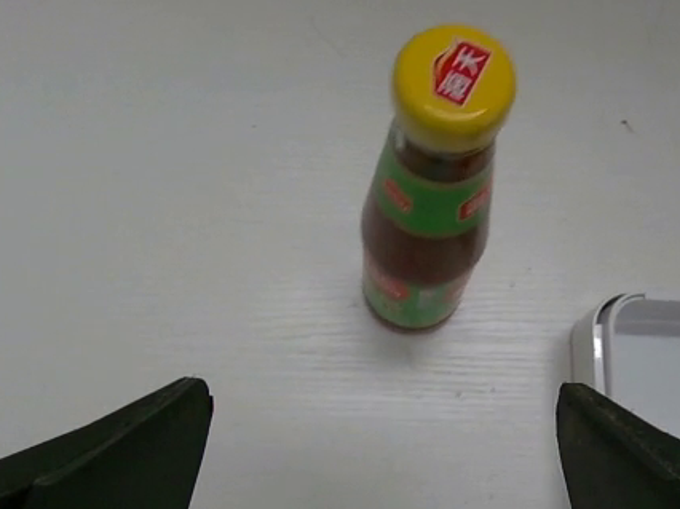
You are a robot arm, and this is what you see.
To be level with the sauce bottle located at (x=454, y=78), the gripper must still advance 3 inches.
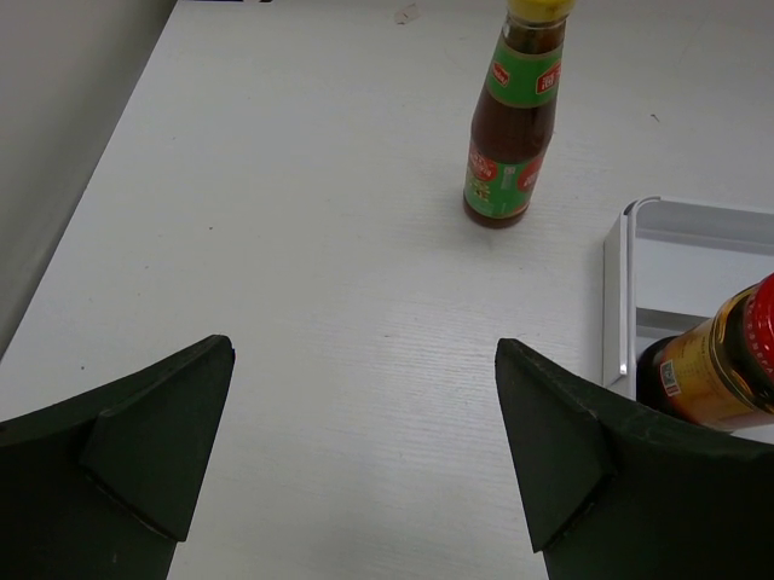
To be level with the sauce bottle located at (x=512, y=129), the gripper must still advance 7 inches.
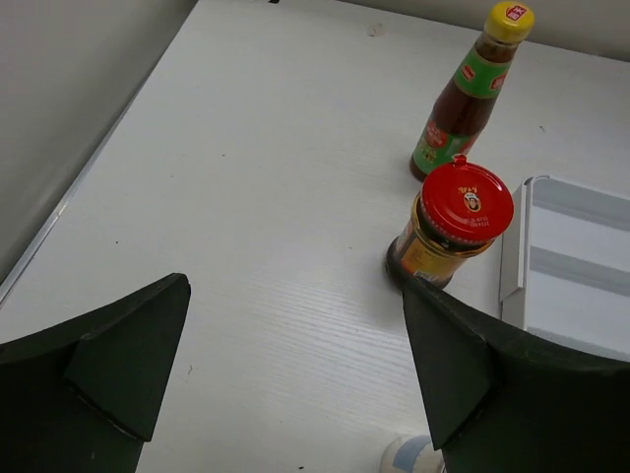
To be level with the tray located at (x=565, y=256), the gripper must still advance 6 inches.
